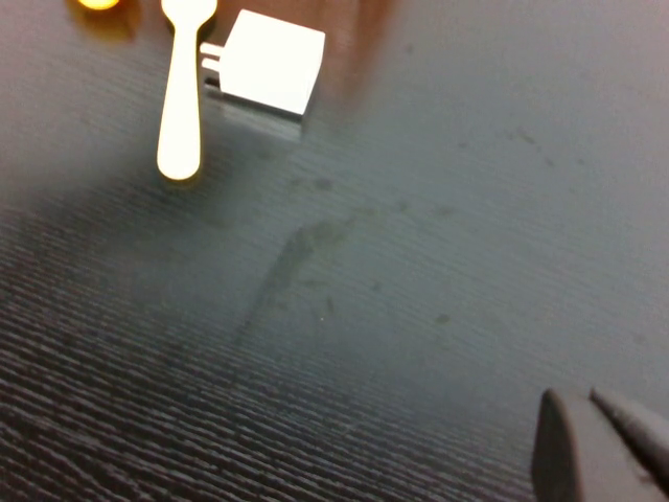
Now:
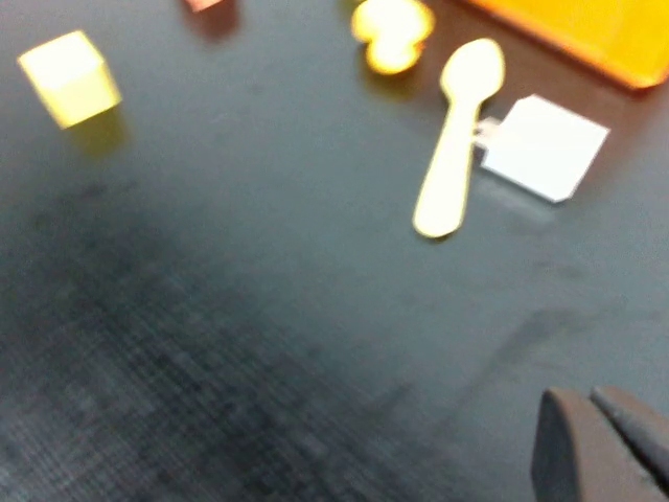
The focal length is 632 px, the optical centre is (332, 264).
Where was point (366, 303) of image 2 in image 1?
[117, 267]
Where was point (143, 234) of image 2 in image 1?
out of view
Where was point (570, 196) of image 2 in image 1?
[307, 106]
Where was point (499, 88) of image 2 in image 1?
[215, 9]
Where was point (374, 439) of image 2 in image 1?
[152, 406]
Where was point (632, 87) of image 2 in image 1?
out of view
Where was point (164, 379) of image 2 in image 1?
out of view
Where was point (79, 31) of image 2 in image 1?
out of view
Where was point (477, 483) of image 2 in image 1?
[265, 415]
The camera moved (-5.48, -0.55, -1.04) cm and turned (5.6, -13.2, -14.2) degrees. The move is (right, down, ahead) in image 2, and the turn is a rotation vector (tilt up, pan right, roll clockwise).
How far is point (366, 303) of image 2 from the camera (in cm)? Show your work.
Same point in image 1: (117, 267)
Lens distortion: small
With the camera's turn undone = (117, 267) rotated by (-5.6, 13.2, 14.2) degrees = (267, 294)
Parallax in x = 267 - 366 = -99 px
Pixels from centre = 267 - 332 = -65 px
Depth = (focal length * move right - pixels from centre * move ahead) / parallax = (632 * (-5.48) - (-65) * (-1.04)) / (-99) = (-3463.36 - 67.6) / (-99) = -3530.96 / (-99) = 35.7 cm
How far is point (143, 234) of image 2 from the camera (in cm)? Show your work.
Same point in image 1: out of view, so can't triangulate
Estimated depth: about 37.2 cm
